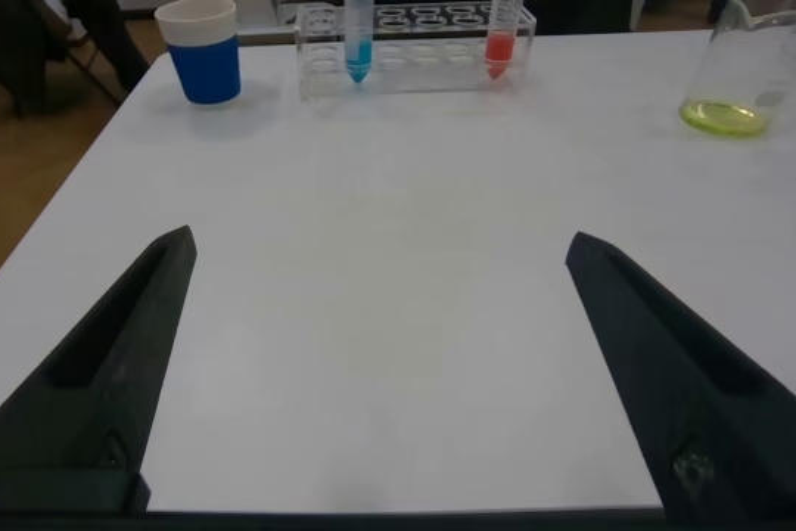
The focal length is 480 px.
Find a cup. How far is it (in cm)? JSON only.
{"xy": [195, 21], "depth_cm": 42.9}
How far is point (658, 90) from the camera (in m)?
0.500
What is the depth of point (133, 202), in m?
0.383
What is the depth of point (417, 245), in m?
0.336
